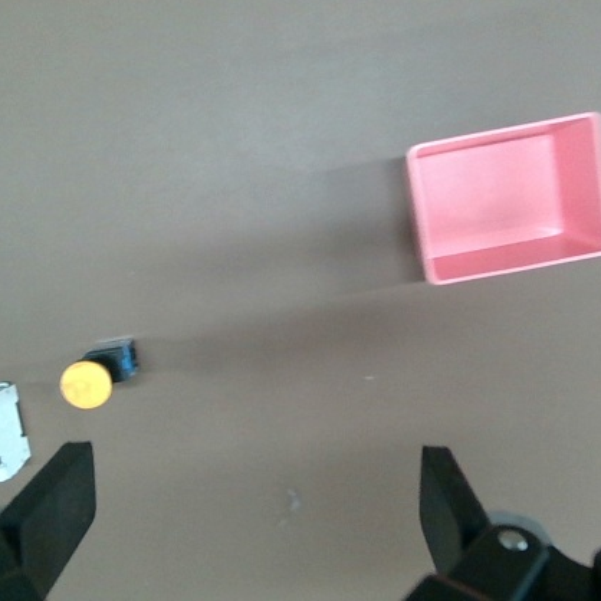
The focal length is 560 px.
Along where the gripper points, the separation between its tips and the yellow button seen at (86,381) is 271 mm.
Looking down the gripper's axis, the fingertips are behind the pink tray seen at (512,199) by 333 mm.
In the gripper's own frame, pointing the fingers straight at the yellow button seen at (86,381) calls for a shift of 155 mm left and 70 mm down.
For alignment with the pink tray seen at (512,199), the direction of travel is right.
